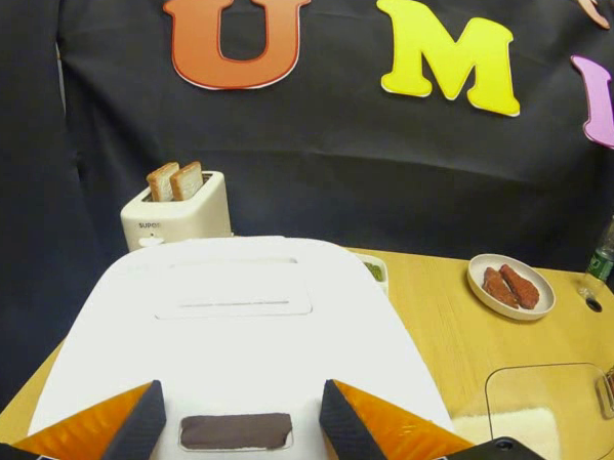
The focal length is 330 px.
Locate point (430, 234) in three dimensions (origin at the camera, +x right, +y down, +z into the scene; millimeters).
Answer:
(293, 5, 740)

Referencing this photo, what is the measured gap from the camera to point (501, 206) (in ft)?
2.279

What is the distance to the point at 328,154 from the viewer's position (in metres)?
0.667

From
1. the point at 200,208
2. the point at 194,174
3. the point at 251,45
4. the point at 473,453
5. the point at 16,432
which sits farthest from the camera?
the point at 251,45

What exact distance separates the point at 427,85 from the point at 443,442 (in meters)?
0.700

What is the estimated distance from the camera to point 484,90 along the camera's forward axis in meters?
0.584

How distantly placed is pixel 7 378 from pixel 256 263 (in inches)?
32.26

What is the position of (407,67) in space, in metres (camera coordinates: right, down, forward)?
(0.221, -0.386, 0.581)

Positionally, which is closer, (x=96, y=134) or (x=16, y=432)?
(x=16, y=432)

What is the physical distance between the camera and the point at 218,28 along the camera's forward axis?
1.782ft

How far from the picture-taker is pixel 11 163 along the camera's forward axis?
45.9 centimetres

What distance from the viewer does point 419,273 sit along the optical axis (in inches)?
23.24

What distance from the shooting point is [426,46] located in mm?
555

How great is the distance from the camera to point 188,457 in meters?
0.110

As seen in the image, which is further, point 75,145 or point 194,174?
point 75,145

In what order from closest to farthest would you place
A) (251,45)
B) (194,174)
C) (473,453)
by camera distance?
(473,453) → (194,174) → (251,45)

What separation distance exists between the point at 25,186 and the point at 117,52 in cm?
39.3

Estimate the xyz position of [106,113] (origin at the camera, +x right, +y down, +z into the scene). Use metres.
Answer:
(-0.435, -0.317, 0.594)

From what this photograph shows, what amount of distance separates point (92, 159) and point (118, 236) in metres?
0.232

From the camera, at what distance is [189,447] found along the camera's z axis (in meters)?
0.116

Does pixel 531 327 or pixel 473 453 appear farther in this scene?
pixel 531 327

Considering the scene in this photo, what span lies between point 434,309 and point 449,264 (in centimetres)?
17.8

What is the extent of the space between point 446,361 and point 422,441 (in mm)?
343
